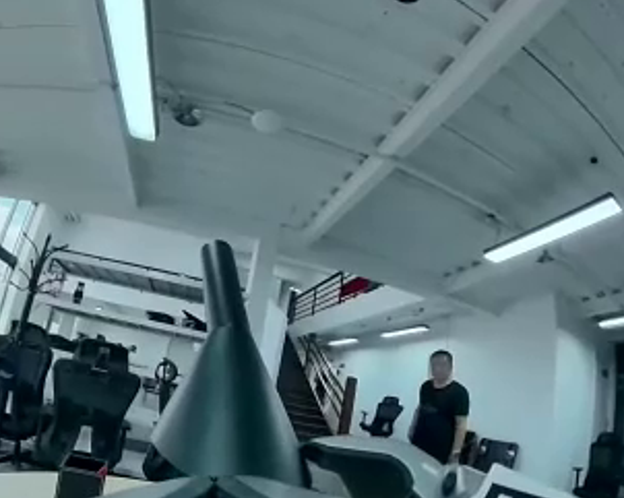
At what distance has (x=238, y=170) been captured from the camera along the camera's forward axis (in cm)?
247.2

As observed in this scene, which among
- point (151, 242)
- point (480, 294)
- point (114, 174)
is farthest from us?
point (151, 242)

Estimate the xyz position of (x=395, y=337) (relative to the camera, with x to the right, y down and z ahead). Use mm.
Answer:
(1476, 1462, 5424)

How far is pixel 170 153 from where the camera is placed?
2.263 metres

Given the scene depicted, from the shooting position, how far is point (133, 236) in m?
4.696

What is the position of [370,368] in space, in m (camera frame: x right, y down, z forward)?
(1.136, 2.091, 5.555)

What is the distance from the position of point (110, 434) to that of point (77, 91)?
219.3 cm

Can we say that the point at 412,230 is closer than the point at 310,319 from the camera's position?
Yes

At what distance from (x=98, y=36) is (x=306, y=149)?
1468 mm

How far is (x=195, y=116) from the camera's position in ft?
5.143

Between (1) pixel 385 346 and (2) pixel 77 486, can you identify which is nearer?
(2) pixel 77 486

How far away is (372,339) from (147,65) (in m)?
5.542

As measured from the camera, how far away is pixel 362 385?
218.12 inches

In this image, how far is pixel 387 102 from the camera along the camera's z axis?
6.146 ft

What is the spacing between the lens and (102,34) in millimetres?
1222

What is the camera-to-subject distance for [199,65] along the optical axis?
162.0 centimetres

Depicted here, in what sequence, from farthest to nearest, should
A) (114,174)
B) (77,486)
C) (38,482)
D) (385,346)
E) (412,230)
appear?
(385,346), (412,230), (114,174), (38,482), (77,486)

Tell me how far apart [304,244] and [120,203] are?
1872mm

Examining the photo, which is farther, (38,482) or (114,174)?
(114,174)

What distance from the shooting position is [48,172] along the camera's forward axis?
7.557ft

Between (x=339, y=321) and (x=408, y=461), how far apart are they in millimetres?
5053

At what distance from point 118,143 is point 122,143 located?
0.074m

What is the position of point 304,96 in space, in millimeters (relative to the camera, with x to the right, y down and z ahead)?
(-5, -897, 1858)
